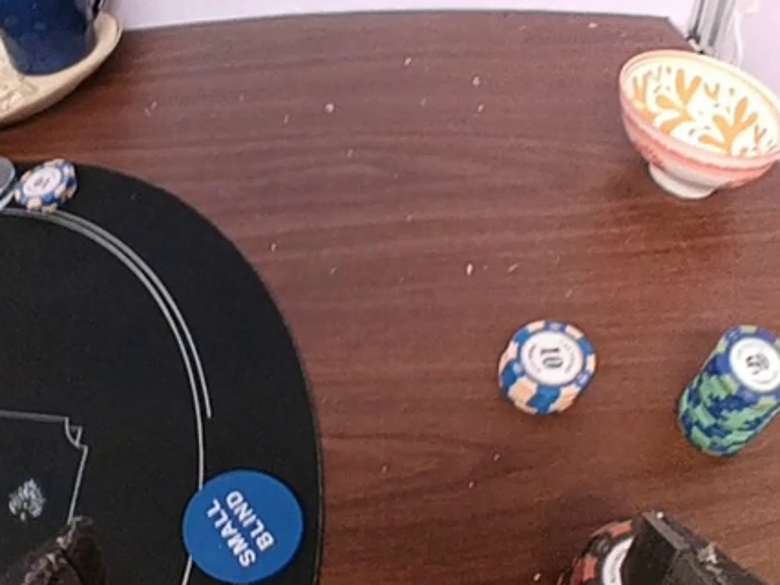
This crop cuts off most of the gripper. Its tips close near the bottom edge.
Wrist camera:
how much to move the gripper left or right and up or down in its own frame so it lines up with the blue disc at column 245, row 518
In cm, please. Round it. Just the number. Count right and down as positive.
-5, 11

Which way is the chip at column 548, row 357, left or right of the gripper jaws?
right

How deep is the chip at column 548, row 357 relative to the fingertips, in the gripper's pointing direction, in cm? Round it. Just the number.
16

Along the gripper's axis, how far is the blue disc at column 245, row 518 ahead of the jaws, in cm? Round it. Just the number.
10

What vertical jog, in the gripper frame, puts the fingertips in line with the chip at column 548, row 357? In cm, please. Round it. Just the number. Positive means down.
7

